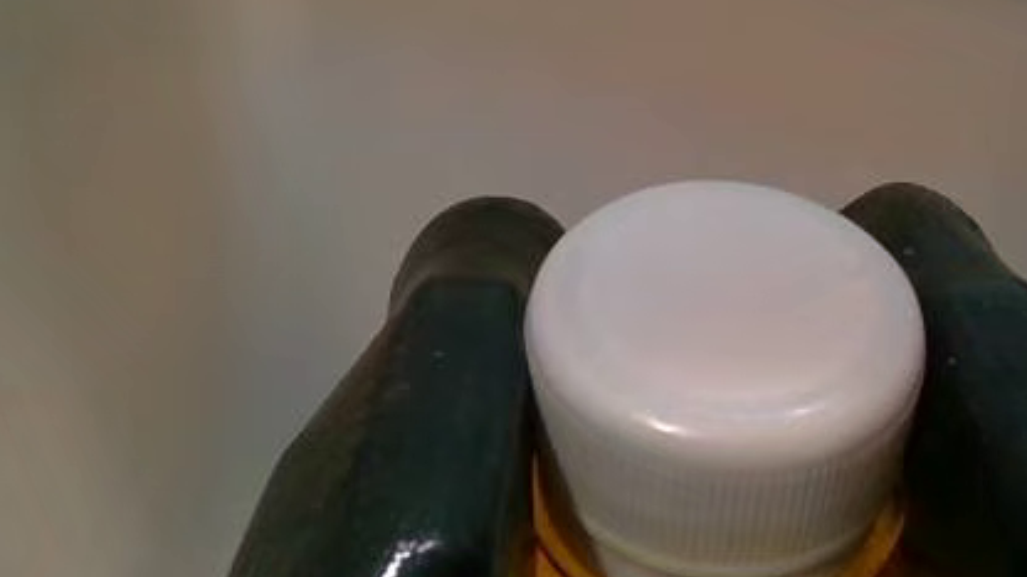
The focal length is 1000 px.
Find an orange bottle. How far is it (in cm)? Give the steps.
Position in the image: (729, 339)
Edges: (541, 483), (894, 483)
Apparent size = 894 - 541 = 353 px
Physical size: about 2.4 cm
Distance = focal length * physical size / apparent size = 1000 * 2.4 / 353 = 6.8 cm
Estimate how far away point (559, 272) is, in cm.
7.1
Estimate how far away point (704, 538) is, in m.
0.063
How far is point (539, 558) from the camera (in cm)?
6.8
